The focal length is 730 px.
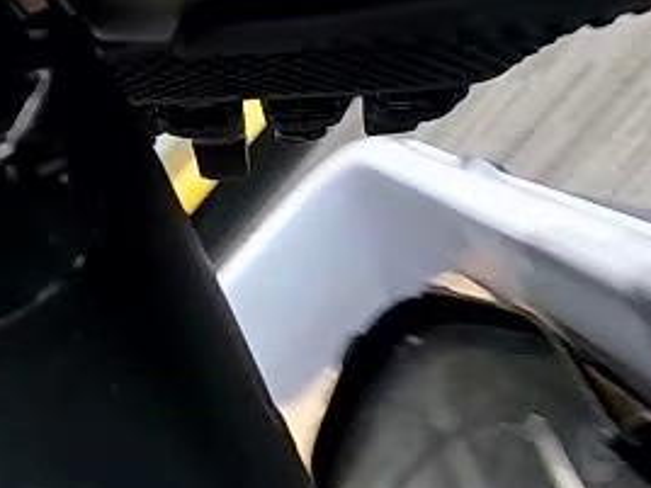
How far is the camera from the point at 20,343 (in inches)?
2.43

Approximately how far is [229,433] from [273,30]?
0.135ft

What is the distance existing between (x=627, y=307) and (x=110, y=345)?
0.544 feet

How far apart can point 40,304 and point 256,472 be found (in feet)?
0.103

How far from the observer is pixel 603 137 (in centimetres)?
104.3

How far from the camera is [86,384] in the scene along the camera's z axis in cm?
6.5

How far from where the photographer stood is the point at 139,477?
70mm

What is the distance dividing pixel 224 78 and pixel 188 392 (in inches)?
1.28

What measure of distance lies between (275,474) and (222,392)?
1.3cm

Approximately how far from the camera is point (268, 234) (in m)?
0.422

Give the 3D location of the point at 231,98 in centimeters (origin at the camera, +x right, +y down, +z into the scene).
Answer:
(-1.1, -1.7, 8.6)

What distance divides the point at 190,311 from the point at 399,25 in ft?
0.110

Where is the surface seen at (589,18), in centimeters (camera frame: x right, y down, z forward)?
(2.4, -2.1, 7.3)

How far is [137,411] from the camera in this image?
6.9 centimetres

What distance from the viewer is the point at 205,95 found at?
82 mm

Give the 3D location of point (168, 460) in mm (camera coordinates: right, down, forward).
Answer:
(-16, 22, 71)

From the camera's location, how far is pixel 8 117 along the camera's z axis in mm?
57

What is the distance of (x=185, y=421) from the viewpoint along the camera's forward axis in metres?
0.072
